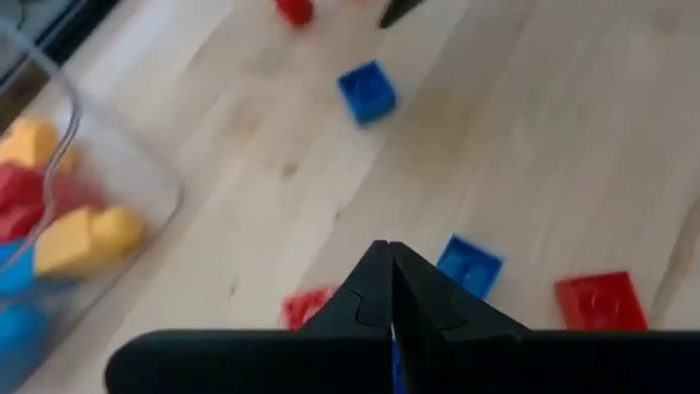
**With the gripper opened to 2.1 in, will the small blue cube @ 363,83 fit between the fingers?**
yes

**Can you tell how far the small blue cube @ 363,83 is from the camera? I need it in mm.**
247 mm

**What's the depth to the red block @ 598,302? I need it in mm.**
187 mm

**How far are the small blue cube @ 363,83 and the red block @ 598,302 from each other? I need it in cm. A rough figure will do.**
19 cm

